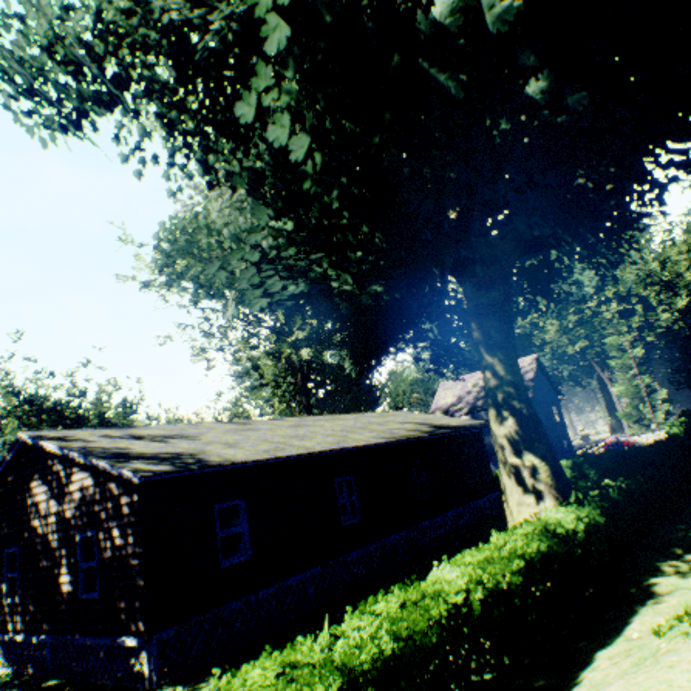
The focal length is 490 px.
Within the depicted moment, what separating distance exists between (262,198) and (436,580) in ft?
31.3

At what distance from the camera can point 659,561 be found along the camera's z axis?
11.3m

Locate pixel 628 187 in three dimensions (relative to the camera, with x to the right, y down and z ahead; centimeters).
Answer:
(642, -358, 1079)

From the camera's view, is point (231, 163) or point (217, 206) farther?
point (217, 206)

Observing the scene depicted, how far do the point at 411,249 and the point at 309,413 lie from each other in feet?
85.6

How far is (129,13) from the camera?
36.9 ft

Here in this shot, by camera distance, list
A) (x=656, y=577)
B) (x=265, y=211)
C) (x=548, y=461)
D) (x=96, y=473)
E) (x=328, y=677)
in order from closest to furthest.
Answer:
(x=328, y=677)
(x=656, y=577)
(x=96, y=473)
(x=548, y=461)
(x=265, y=211)

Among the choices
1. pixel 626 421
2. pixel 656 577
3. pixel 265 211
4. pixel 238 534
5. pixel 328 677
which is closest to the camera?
pixel 328 677

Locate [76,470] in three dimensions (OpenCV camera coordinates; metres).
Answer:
(-7.41, 3.44, 14.20)

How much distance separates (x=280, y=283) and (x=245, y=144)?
3577 millimetres

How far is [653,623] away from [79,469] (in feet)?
45.3

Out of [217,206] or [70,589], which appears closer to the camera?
[70,589]

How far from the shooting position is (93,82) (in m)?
10.8

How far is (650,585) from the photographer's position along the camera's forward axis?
10144 millimetres

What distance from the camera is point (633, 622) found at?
28.1 ft

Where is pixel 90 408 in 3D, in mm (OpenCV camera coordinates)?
(-27742, 6820, 55777)

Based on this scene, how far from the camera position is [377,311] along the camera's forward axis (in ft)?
59.5

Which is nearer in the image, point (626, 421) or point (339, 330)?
point (339, 330)

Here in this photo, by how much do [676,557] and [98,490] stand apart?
14437 millimetres

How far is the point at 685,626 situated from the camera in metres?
5.56

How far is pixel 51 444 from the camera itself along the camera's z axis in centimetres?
1391

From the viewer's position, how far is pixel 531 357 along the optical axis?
163 ft

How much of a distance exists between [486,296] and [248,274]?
7.85 metres
